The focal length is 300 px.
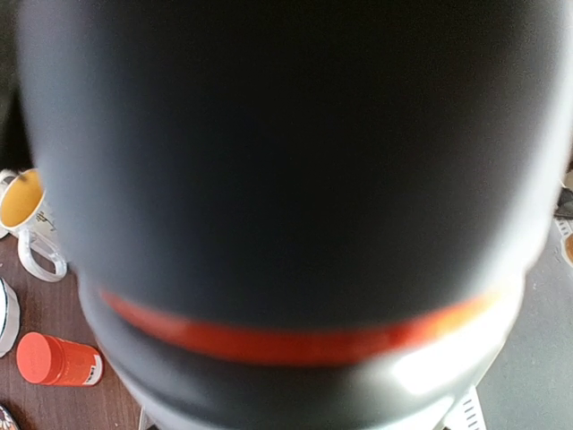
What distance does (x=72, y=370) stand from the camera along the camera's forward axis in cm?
22.8

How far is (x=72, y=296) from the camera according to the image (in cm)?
32.9

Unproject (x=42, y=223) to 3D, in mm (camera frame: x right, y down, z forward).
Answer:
(-298, -1, 270)

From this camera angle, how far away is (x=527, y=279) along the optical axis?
1.248 ft

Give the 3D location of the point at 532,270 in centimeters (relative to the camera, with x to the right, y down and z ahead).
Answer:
(39.4, 7.6, 38.9)

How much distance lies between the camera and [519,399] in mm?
294

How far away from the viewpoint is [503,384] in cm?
30.6

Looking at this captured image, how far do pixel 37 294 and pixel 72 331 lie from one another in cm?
9.4

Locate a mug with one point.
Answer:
(26, 220)

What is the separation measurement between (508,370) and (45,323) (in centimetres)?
65.0

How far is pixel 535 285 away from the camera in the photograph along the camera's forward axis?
0.376m

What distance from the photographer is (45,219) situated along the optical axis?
27.3cm

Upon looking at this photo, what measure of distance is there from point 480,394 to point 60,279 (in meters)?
0.598

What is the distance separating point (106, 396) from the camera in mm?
276
